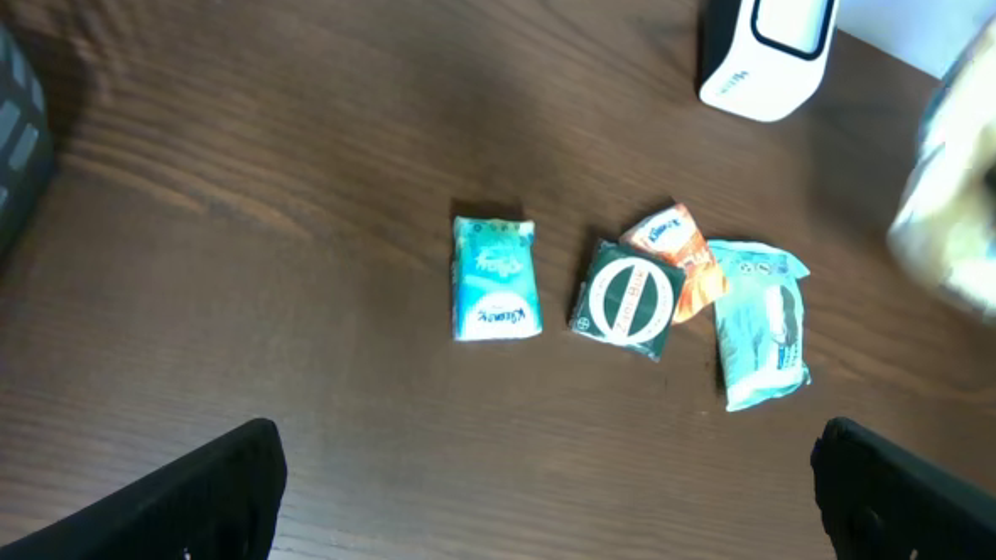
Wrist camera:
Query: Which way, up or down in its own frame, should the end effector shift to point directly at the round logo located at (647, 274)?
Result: down
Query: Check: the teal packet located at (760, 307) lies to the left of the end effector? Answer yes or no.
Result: no
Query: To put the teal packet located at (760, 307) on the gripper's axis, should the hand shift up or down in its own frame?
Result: down
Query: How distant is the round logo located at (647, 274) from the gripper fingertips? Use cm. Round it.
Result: about 27 cm
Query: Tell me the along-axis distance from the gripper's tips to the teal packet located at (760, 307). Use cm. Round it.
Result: about 27 cm
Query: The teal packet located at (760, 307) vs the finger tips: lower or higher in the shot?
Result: higher
